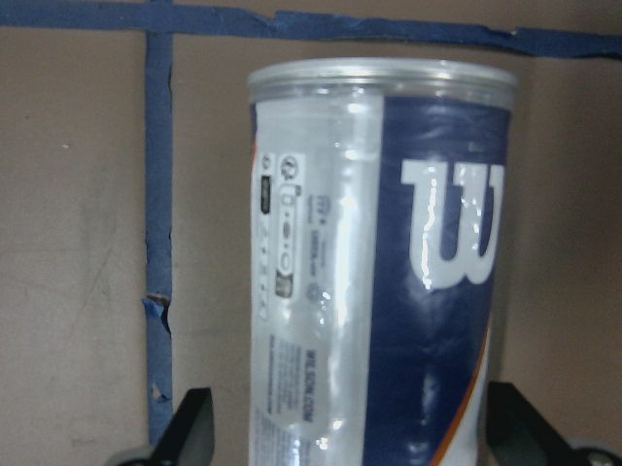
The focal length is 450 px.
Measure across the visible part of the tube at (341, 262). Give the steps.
Physical span ≈ 6.6 cm
Endpoints: (251, 262), (495, 262)
Span in the image = 495 - 251 = 244 px
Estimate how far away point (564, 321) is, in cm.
19.0
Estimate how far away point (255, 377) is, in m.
0.132
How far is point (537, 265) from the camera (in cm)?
18.6
